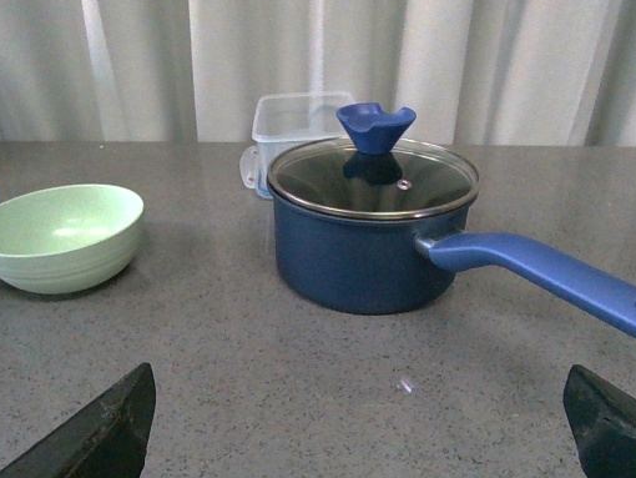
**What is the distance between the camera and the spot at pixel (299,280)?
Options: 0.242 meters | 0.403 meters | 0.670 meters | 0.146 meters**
0.403 meters

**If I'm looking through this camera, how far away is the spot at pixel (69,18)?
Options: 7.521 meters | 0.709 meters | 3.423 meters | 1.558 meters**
0.709 meters

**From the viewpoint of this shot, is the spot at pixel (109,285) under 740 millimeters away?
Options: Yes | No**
Yes

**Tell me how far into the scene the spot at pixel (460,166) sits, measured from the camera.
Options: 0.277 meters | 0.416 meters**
0.416 meters

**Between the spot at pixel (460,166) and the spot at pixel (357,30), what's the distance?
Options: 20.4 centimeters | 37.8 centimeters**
37.8 centimeters

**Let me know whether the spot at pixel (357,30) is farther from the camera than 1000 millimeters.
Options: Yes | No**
No

